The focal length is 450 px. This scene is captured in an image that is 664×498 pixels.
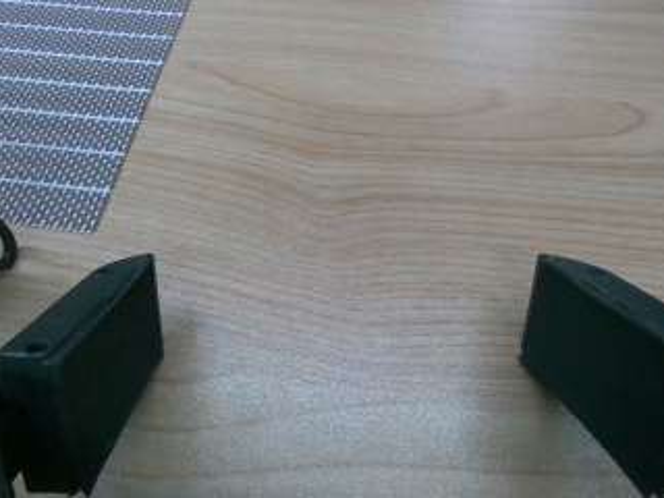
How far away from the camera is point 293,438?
93 millimetres

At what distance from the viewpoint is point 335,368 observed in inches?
3.98

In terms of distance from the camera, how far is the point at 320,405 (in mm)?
97

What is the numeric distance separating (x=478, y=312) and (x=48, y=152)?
0.410 ft

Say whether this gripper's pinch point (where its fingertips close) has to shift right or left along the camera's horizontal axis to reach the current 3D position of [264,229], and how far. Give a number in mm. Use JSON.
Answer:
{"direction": "left", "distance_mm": 19}

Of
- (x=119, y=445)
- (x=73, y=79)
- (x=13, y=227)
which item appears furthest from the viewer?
(x=73, y=79)

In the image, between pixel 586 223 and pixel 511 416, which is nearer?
pixel 511 416

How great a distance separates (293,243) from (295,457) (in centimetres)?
5.0

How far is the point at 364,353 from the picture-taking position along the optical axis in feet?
0.338

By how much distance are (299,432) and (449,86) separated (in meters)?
0.113

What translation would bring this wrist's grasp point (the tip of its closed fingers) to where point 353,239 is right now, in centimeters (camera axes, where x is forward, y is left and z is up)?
(0.4, -0.4, 1.1)

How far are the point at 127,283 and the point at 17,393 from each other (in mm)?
24

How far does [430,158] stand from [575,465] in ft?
0.269

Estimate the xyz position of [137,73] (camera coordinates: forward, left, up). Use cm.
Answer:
(14.1, 6.3, 5.7)

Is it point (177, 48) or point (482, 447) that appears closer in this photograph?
point (482, 447)

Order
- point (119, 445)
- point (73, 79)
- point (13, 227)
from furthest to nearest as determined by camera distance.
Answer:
point (73, 79), point (13, 227), point (119, 445)

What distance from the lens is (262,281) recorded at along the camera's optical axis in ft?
0.361

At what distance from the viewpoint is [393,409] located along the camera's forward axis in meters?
0.098

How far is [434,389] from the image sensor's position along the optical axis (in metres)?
0.100

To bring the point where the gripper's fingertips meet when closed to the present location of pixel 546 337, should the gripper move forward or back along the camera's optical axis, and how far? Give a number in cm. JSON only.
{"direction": "back", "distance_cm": 2.8}

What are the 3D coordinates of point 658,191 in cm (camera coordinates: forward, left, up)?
(13.0, -9.0, 1.6)

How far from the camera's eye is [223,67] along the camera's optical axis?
0.473ft

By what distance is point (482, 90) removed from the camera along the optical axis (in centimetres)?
14.5

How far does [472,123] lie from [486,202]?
0.028m

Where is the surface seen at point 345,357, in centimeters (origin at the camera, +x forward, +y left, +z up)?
(10.2, -0.3, -2.5)

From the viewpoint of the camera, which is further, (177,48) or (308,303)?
(177,48)

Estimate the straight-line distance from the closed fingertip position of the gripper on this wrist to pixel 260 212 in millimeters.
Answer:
28
